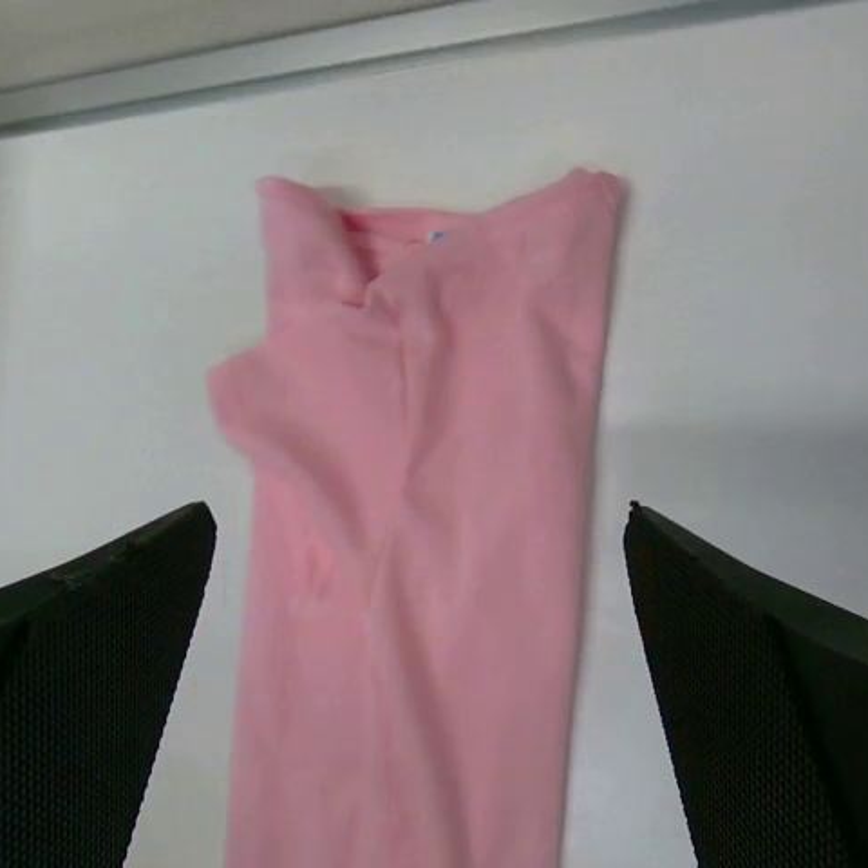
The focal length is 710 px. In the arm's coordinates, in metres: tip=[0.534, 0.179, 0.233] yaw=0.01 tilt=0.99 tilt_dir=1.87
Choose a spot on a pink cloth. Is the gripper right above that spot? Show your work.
Pink cloth: at (411, 415)
Going straight down, the gripper lands at: (604, 492)
Error right in the picture ≈ -0.100 m
Error up in the picture ≈ 0.039 m
Picture right, in the arm's axes = (cos(yaw), sin(yaw)) = (cos(0.01), sin(0.01)) = (1.000, 0.010)
Picture up, in the arm's axes = (-sin(yaw), cos(yaw)) = (-0.010, 1.000)
Move = error right · picture right + error up · picture up = -0.100 · (1.000, 0.010) + 0.039 · (-0.010, 1.000) = (-0.100, 0.038) m
Goal = tip + move = (0.534, 0.179) + (-0.100, 0.038) = (0.434, 0.217) m
Distance to move = √((-0.100)² + 0.038²) = 0.107 m
Lined up (within 0.02 m)? 0.107 ≥ 0.02, so no
